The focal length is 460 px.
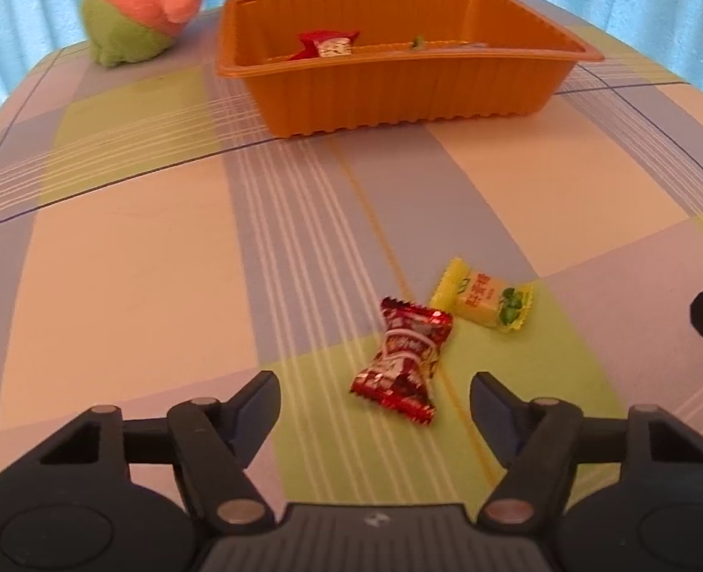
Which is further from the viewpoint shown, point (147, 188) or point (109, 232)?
point (147, 188)

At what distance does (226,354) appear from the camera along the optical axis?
202mm

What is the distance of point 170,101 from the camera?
0.358 m

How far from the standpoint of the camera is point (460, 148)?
0.299 meters

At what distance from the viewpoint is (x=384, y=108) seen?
0.295 m

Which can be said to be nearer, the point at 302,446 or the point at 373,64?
the point at 302,446

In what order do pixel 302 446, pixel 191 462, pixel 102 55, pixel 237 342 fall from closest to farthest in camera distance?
pixel 191 462 → pixel 302 446 → pixel 237 342 → pixel 102 55

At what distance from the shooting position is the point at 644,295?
21.4 centimetres

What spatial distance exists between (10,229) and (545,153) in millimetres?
388

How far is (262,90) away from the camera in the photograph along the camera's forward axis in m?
0.257

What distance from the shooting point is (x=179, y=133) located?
1.055ft

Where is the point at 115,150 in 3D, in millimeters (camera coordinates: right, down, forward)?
(-185, -103, 313)

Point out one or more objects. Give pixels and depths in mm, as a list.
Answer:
- orange tray [408,82]: 273 mm

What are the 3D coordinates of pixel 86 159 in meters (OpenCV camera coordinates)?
(-0.209, -0.096, 0.307)

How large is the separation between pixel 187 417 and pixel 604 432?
88mm

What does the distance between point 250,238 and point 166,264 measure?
4.9 centimetres

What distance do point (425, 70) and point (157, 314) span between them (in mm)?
213

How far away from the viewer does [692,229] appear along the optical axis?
245 mm
